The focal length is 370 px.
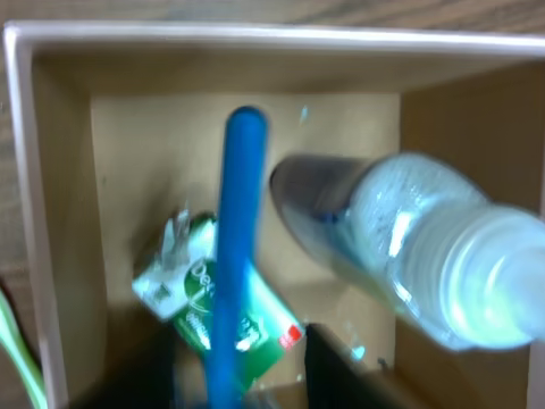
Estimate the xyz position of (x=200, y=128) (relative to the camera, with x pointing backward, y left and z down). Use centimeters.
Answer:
(-20.1, 4.0, -4.2)

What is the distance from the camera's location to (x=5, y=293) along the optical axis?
0.601ft

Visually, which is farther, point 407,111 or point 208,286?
point 407,111

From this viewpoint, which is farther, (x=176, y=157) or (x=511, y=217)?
(x=176, y=157)

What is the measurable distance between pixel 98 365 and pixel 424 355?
18.4cm

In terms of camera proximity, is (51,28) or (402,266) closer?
(51,28)

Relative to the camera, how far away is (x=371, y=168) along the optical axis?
13.5 centimetres

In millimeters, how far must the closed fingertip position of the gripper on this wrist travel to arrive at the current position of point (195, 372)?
146

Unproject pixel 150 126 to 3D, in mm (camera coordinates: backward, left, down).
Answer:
(-194, 66, -42)

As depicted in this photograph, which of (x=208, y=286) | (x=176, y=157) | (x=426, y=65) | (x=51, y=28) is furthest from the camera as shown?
(x=176, y=157)

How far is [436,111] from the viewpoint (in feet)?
0.670

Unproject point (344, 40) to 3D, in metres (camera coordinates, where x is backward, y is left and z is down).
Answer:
(-0.116, -0.022, -0.051)

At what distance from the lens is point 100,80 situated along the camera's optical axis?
0.483 ft

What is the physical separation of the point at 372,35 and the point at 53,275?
0.120 metres

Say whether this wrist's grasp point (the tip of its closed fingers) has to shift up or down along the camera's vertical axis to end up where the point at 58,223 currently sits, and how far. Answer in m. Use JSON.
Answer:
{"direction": "up", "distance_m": 0.028}

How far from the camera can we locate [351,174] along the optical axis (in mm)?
145

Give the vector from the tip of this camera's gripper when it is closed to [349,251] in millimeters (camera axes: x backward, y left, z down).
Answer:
(-45, -37, -17)

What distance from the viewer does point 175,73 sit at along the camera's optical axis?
5.65 inches

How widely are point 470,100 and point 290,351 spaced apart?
17.3 centimetres

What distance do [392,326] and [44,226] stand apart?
0.224 m

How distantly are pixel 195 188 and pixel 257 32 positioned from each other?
113mm

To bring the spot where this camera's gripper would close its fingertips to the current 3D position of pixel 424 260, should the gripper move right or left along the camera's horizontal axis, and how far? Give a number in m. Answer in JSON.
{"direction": "right", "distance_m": 0.055}

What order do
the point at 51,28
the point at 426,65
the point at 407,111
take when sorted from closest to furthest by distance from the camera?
the point at 51,28 < the point at 426,65 < the point at 407,111

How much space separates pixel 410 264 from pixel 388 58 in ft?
0.239

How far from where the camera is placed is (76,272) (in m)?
0.129

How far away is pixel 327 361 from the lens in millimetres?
73

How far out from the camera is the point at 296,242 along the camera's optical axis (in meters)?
0.222
